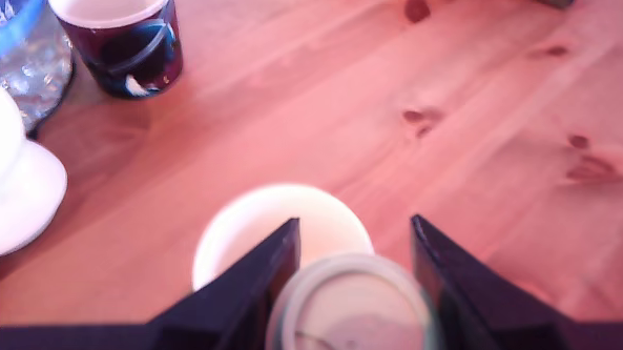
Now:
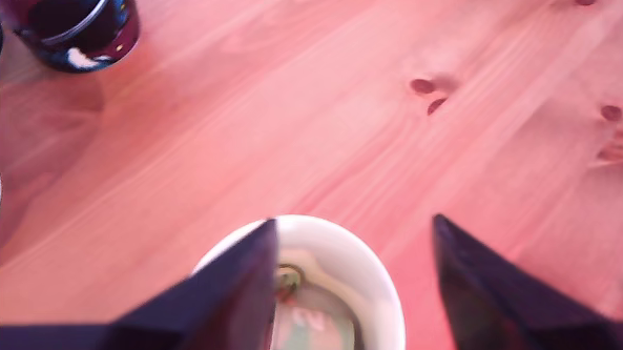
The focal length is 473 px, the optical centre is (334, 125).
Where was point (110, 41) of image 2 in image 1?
[160, 74]
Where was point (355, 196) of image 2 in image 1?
[352, 200]
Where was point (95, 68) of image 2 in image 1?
[145, 96]
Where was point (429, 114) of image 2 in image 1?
[418, 137]
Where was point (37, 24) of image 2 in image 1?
[105, 57]
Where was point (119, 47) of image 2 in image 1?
[166, 81]
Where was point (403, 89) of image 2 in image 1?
[396, 118]
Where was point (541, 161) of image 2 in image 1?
[514, 177]
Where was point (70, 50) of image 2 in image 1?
[128, 78]
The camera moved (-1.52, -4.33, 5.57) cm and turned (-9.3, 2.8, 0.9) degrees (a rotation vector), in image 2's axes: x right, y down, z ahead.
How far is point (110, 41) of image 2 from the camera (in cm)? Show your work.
Match in image 1: (160, 74)
Lens distortion: small
Without the rotation = (160, 74) rotated by (9.3, -2.8, -0.9) degrees = (126, -5)
Disparity in y = -5 − 41 = -46 px
Pixels from centre = -5 − 125 = -130 px
Depth = (focal length × move down − pixels from centre × move ahead) ÷ disparity = (473 × (-4.33) − (-130) × 5.57) ÷ (-46) = (-2048.09 − (-724.1)) ÷ (-46) = -1323.99 ÷ (-46) = 28.8 cm
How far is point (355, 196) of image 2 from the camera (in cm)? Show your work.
Match in image 1: (352, 200)
Lens distortion: small
Without the rotation = (352, 200) rotated by (9.3, -2.8, -0.9) degrees = (329, 122)
Disparity in y = 122 − 196 = -74 px
Pixels from centre = 122 − 125 = -3 px
Depth = (focal length × move down − pixels from centre × move ahead) ÷ disparity = (473 × (-4.33) − (-3) × 5.57) ÷ (-74) = (-2048.09 − (-16.71)) ÷ (-74) = -2031.38 ÷ (-74) = 27.5 cm
